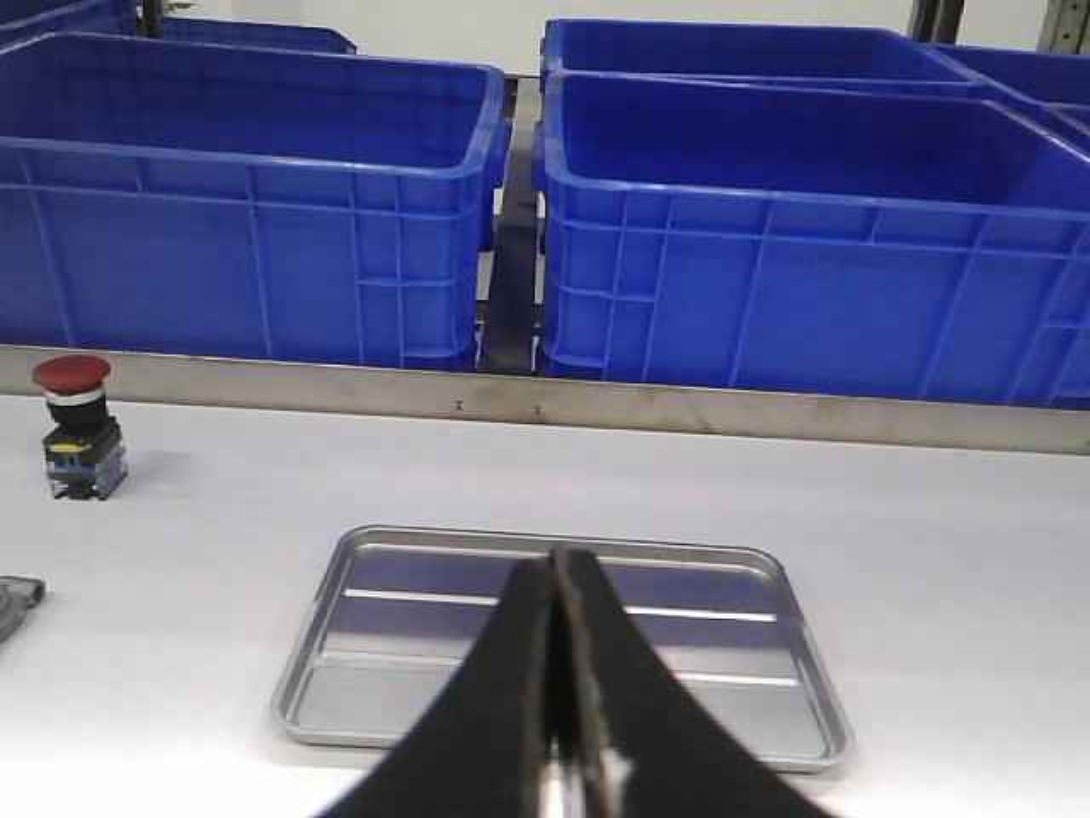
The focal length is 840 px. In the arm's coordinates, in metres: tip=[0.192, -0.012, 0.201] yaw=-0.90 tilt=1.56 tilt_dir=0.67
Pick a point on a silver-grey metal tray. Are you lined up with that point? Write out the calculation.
Silver-grey metal tray: pixel (406, 595)
Spot straight below the gripper: below the picture
Gap right in the picture: about -0.059 m
Gap up in the picture: about 0.256 m
Picture right, in the arm's axes = (cos(yaw), sin(yaw)) = (cos(-0.90), sin(-0.90)) = (0.622, -0.783)
Picture up, in the arm's axes = (-sin(yaw), cos(yaw)) = (0.783, 0.622)
Move = gap right * picture right + gap up * picture up = -0.059 * (0.622, -0.783) + 0.256 * (0.783, 0.622) = (0.164, 0.205) m
Target = tip + move = (0.192, -0.012) + (0.164, 0.205) = (0.356, 0.193) m
Distance to move = sqrt(0.164^2 + 0.205^2) = 0.263 m
Lined up (within 0.02 m)? 0.263 >= 0.02, so no
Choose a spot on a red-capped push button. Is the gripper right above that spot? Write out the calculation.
Red-capped push button: pixel (70, 374)
Spot straight below the gripper: below the picture
Gap right in the picture: about -0.253 m
Gap up in the picture: about 0.334 m
Picture right, in the arm's axes = (cos(yaw), sin(yaw)) = (cos(-0.90), sin(-0.90)) = (0.622, -0.783)
Picture up, in the arm's axes = (-sin(yaw), cos(yaw)) = (0.783, 0.622)
Move = gap right * picture right + gap up * picture up = -0.253 * (0.622, -0.783) + 0.334 * (0.783, 0.622) = (0.104, 0.406) m
Target = tip + move = (0.192, -0.012) + (0.104, 0.406) = (0.296, 0.394) m
Distance to move = sqrt(0.104^2 + 0.406^2) = 0.419 m
Lined up (within 0.02 m)? 0.419 >= 0.02, so no
